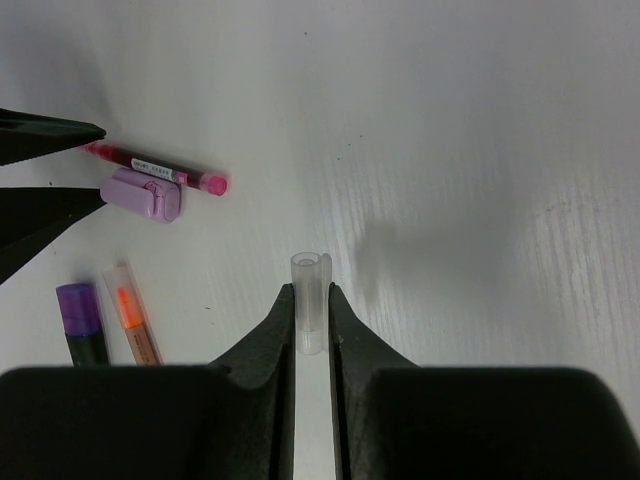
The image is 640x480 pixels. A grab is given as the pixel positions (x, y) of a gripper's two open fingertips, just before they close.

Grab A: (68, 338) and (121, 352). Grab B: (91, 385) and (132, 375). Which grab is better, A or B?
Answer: A

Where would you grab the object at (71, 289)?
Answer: [[60, 272], [106, 374]]

